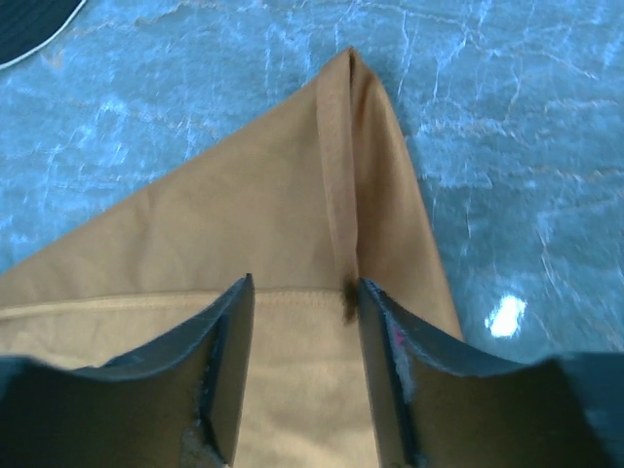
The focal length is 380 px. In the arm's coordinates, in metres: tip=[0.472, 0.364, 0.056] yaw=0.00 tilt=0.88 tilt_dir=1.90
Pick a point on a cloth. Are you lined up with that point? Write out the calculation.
Cloth: pixel (304, 202)
Going straight down, the gripper lands at: (331, 275)
Offset right in the picture ≈ -0.013 m
Offset up in the picture ≈ 0.035 m
Picture right, in the arm's axes = (cos(yaw), sin(yaw)) = (cos(0.00), sin(0.00)) = (1.000, 0.000)
Picture up, in the arm's axes = (-sin(yaw), cos(yaw)) = (0.000, 1.000)
Move = offset right · picture right + offset up · picture up = -0.013 · (1.000, 0.000) + 0.035 · (0.000, 1.000) = (-0.013, 0.035) m
New position = tip + move = (0.472, 0.364) + (-0.013, 0.035) = (0.459, 0.399) m
Length of the move = √((-0.013)² + 0.035²) = 0.037 m
Lined up (within 0.02 m)? 0.037 ≥ 0.02, so no
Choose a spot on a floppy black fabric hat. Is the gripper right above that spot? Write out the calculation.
Floppy black fabric hat: pixel (31, 23)
Going straight down, the gripper lands at: (331, 275)
Offset right in the picture ≈ -0.192 m
Offset up in the picture ≈ 0.149 m
Picture right, in the arm's axes = (cos(yaw), sin(yaw)) = (cos(0.00), sin(0.00)) = (1.000, 0.000)
Picture up, in the arm's axes = (-sin(yaw), cos(yaw)) = (0.000, 1.000)
Move = offset right · picture right + offset up · picture up = -0.192 · (1.000, 0.000) + 0.149 · (0.000, 1.000) = (-0.192, 0.149) m
New position = tip + move = (0.472, 0.364) + (-0.192, 0.149) = (0.280, 0.513) m
Length of the move = √((-0.192)² + 0.149²) = 0.243 m
Lined up (within 0.02 m)? 0.243 ≥ 0.02, so no
